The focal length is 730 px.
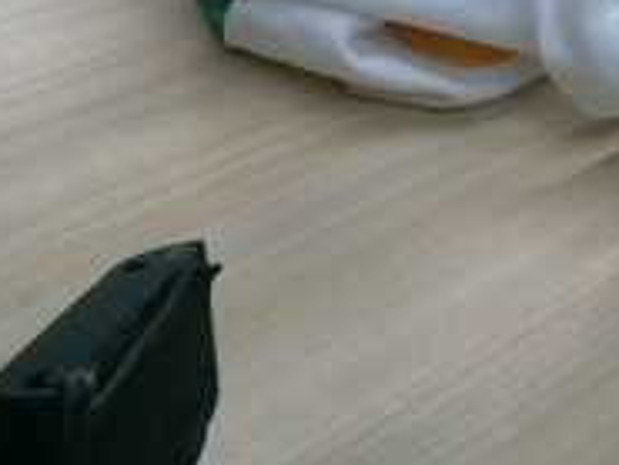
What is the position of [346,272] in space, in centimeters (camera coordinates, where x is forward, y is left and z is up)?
(16.1, -0.9, -0.9)

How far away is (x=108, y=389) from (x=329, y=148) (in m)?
0.118

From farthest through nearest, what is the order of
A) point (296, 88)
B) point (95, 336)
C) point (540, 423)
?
point (296, 88), point (540, 423), point (95, 336)

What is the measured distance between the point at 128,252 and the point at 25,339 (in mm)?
26

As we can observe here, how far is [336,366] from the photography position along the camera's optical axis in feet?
0.485

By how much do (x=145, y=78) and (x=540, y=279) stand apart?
11.3 centimetres

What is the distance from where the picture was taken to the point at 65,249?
16.5 cm

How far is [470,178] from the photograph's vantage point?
0.176 metres

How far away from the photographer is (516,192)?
17.4cm

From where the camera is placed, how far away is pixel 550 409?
0.463 ft

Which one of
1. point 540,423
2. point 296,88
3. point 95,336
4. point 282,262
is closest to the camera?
point 95,336

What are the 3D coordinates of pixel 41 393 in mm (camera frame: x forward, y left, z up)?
(68, 23, -14)

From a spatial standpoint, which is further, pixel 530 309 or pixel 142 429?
pixel 530 309

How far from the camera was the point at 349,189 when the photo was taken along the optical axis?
0.175 m

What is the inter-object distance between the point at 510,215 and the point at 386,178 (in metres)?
0.031

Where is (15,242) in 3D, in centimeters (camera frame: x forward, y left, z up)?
(16.6, 6.2, -0.2)

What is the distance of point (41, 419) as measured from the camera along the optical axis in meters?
0.068

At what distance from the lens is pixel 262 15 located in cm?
17.7

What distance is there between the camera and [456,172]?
17.7cm

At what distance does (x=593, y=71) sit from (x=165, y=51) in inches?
4.43

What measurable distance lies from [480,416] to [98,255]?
8.7cm

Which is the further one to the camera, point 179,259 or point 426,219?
point 426,219

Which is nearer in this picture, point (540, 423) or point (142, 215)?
point (540, 423)
